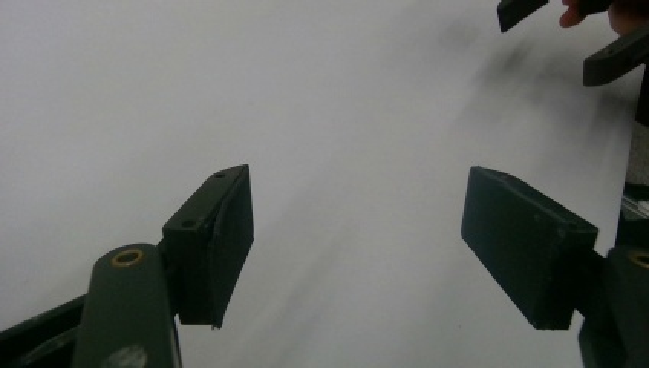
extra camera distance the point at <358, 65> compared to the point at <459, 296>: 9.0 cm
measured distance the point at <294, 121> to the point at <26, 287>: 16.5 cm
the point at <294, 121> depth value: 22.7 cm
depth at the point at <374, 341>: 16.1 cm
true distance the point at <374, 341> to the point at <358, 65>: 20.4 cm
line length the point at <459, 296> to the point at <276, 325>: 9.9 cm
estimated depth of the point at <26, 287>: 15.1 cm
